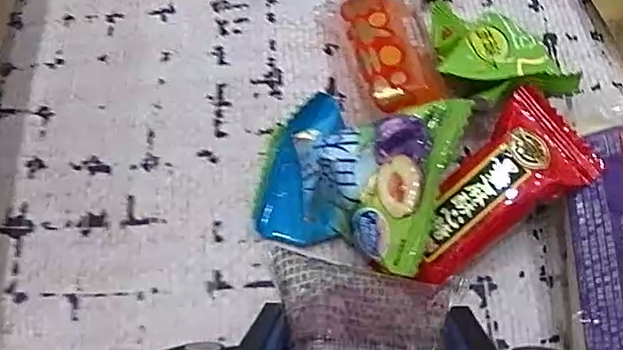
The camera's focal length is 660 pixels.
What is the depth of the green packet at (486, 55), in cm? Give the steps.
True span ≈ 4.7 cm
Opposite edges: (432, 42), (579, 78)
Apparent span = sqrt((579 - 432)^2 + (78 - 42)^2) = 151 px
Depth = focal length * true span / apparent span = 660 * 4.7 / 151 = 20.5 cm
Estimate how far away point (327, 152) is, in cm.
18.2
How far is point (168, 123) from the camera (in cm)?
20.6
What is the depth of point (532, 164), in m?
0.181
